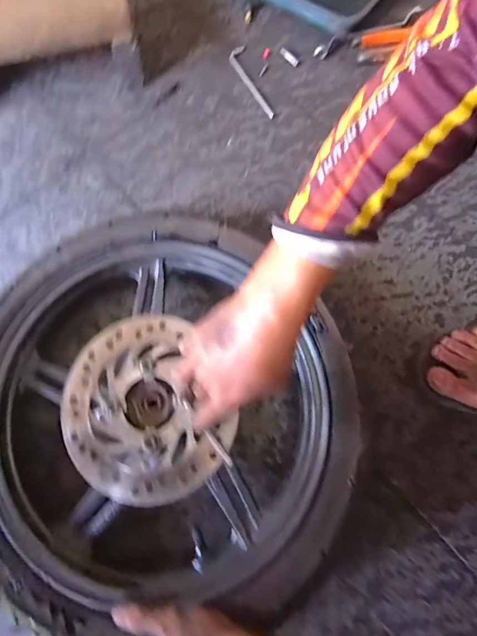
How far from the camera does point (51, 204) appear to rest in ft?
1.861

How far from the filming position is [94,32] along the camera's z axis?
1.666 feet

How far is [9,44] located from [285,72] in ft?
1.338

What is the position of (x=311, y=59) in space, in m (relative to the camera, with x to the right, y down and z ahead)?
(0.116, -0.422, 0.614)

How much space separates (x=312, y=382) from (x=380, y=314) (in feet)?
0.492

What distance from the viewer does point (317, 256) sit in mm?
284

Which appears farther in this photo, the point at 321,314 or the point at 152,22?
the point at 152,22

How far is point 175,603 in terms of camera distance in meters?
0.401

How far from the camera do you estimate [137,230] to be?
490 millimetres

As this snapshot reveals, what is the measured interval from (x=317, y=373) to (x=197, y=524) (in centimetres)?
21.6

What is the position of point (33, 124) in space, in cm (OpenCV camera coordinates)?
(-32.2, -30.9, 58.4)

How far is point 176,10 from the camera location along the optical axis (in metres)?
0.645

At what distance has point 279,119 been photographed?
0.601 metres

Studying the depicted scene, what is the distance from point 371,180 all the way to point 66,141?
0.518 meters

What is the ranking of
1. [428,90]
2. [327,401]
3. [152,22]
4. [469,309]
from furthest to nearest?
1. [152,22]
2. [469,309]
3. [327,401]
4. [428,90]

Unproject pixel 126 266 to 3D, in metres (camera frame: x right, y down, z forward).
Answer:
(-0.141, -0.071, 0.495)

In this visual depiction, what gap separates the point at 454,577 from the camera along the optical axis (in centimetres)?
48.7

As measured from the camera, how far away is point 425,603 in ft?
1.583

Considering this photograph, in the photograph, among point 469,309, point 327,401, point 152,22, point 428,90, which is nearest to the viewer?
point 428,90

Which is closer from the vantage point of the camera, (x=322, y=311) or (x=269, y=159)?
(x=322, y=311)

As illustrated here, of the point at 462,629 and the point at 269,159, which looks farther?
the point at 269,159

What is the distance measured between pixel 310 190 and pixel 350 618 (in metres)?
0.450

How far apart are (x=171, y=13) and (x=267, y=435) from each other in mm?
699
